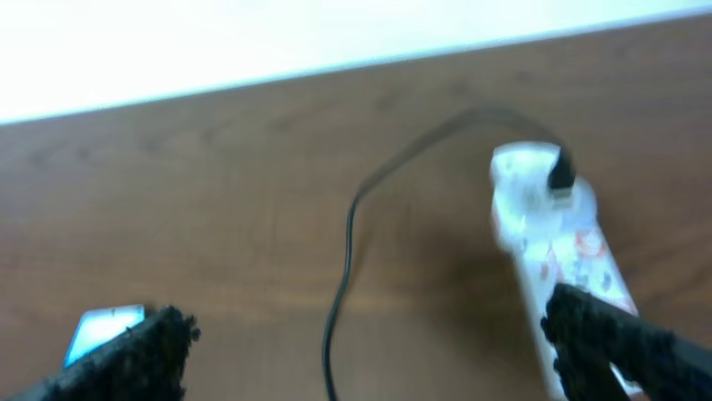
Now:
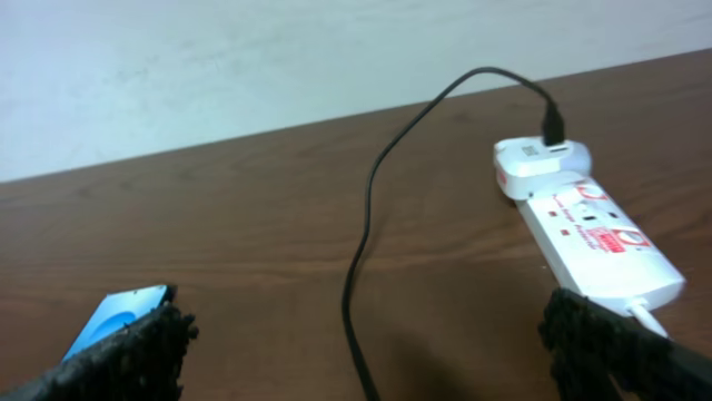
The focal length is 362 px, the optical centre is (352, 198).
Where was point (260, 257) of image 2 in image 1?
[238, 279]
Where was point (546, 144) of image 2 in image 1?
[551, 188]
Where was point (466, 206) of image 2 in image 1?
[456, 231]
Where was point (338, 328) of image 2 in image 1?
[319, 380]
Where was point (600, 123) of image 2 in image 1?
[614, 119]
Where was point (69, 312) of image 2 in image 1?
[46, 330]
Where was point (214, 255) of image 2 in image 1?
[189, 270]
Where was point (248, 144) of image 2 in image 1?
[216, 104]
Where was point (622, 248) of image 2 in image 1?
hidden
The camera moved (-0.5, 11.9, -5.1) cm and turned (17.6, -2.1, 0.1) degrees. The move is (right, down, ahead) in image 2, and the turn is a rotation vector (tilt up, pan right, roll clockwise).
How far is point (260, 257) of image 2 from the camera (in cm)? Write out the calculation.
Match in image 1: (238, 279)
Lens distortion: small
With the camera's turn undone = (238, 279) rotated by (-17.6, 2.1, -0.1) degrees = (239, 407)
Shift in y = 407 - 257 = 150 px
Pixels from centre = 407 - 198 = 209 px
Depth = (focal length · move down - pixels from centre · move ahead) / shift = (362 · 11.9 - 209 · (-5.1)) / 150 = (4307.8 - (-1065.9)) / 150 = 5373.7 / 150 = 35.8 cm
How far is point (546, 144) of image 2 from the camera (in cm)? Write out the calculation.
Match in image 1: (551, 188)
Lens distortion: small
With the camera's turn undone = (551, 188) rotated by (-17.6, 2.1, -0.1) degrees = (577, 303)
Shift in y = 303 - 144 = 159 px
Pixels from centre = 303 - 198 = 105 px
Depth = (focal length · move down - pixels from centre · move ahead) / shift = (362 · 11.9 - 105 · (-5.1)) / 159 = (4307.8 - (-535.5)) / 159 = 4843.3 / 159 = 30.5 cm
